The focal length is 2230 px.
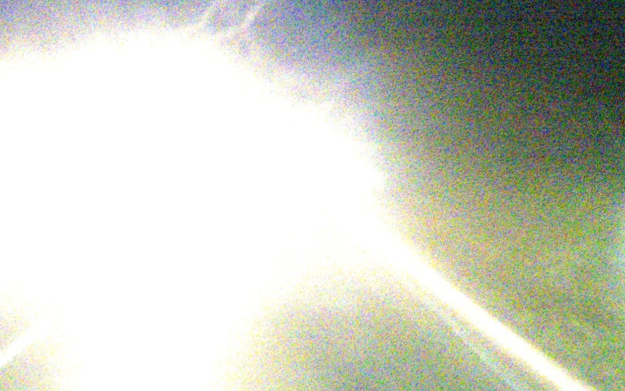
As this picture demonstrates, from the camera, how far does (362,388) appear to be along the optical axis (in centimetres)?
1395

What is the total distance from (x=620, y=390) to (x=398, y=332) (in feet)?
16.8

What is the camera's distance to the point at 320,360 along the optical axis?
15.7 m

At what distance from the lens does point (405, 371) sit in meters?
15.1

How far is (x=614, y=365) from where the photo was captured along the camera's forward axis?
43.8 feet

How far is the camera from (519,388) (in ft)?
46.4

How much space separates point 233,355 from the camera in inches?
629

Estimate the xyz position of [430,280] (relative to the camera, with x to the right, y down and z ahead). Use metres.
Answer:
(1.34, 0.97, 25.47)

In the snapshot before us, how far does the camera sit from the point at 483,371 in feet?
49.7

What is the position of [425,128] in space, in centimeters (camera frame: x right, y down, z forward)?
(358, -212, 7056)

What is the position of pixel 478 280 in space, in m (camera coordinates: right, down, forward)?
(1.72, 0.88, 23.19)

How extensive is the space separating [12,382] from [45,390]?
2.06 ft

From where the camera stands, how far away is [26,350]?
16039 millimetres

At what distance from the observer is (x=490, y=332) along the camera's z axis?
1798 cm
